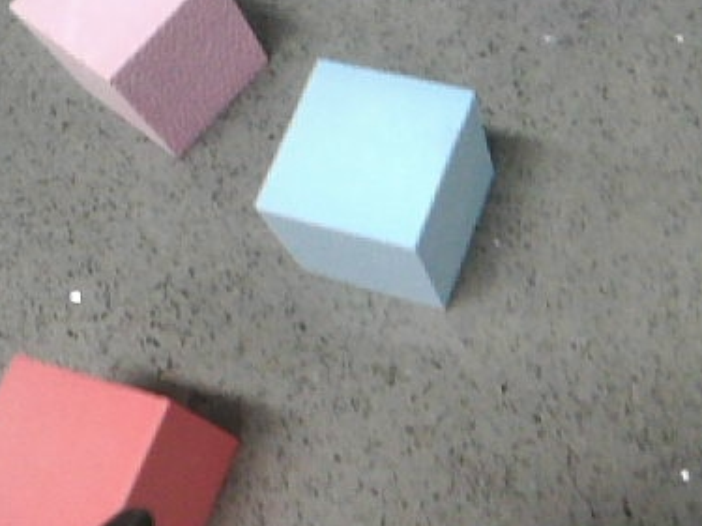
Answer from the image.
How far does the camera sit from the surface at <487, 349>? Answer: About 336 millimeters.
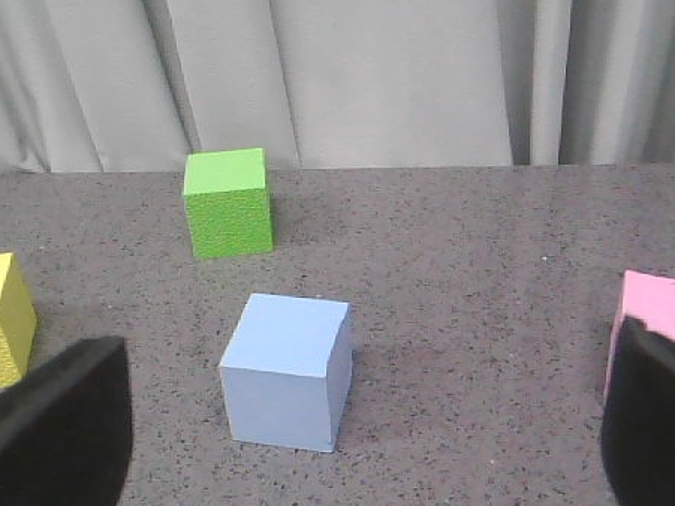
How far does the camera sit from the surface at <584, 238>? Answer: About 570 millimeters.
